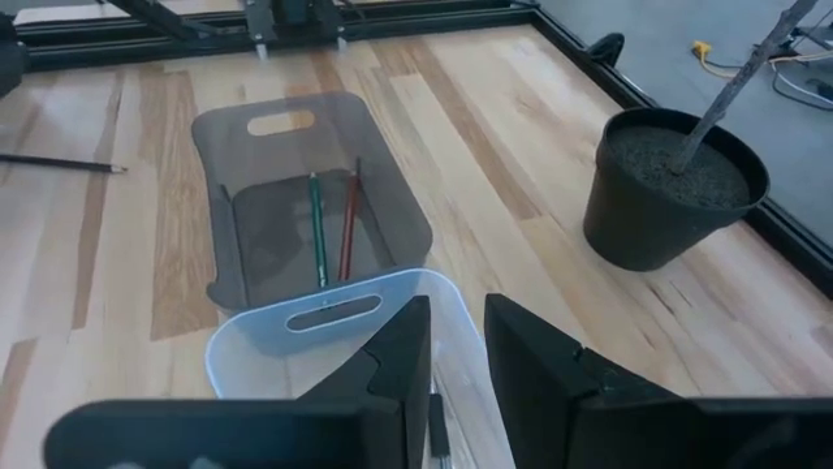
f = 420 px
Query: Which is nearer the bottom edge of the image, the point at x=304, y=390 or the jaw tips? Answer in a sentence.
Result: The point at x=304, y=390 is closer to the bottom edge than the jaw tips.
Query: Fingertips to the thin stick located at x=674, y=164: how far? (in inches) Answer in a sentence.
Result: Distance is 11.6 inches.
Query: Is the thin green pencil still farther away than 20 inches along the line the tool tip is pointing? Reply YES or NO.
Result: NO.
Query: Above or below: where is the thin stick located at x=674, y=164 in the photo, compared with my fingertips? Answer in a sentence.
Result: In the photo, the thin stick located at x=674, y=164 is above the fingertips.
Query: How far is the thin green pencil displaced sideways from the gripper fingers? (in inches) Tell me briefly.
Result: Close to 4.4 inches to the left.
